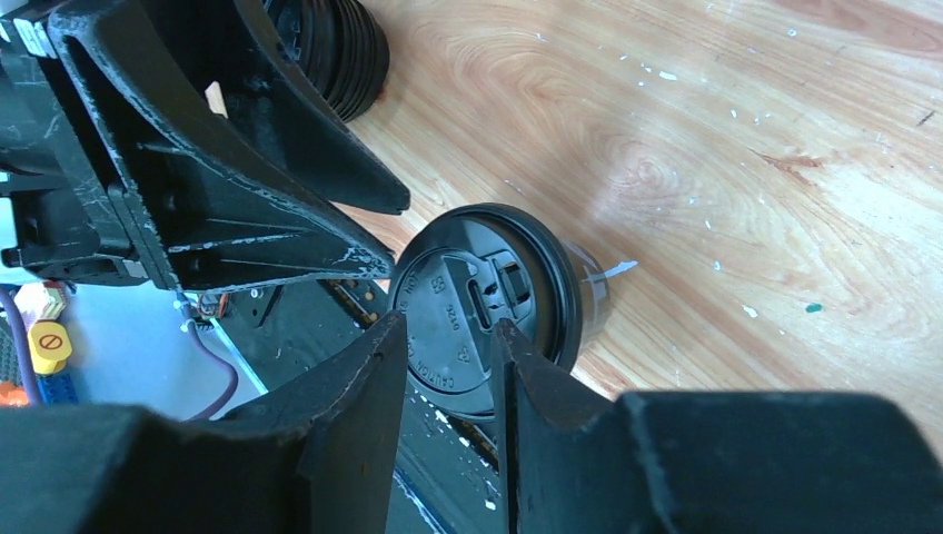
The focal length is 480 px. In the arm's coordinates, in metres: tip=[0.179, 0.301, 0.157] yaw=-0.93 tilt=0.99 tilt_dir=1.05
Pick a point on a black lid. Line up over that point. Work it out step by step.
Black lid: pixel (483, 272)
Where the gripper would land: (589, 294)
Error right in the picture ≈ -0.008 m
Error up in the picture ≈ 0.015 m
Picture right, in the arm's axes = (cos(yaw), sin(yaw)) = (cos(-0.93), sin(-0.93)) = (0.598, -0.802)
Picture up, in the arm's axes = (-sin(yaw), cos(yaw)) = (0.802, 0.598)
Move = error right · picture right + error up · picture up = -0.008 · (0.598, -0.802) + 0.015 · (0.802, 0.598) = (0.007, 0.015) m
Target = tip + move = (0.179, 0.301) + (0.007, 0.015) = (0.186, 0.316) m
Distance to move = √(0.007² + 0.015²) = 0.017 m
Lined up before the move (within 0.02 m)? 0.017 < 0.02, so yes
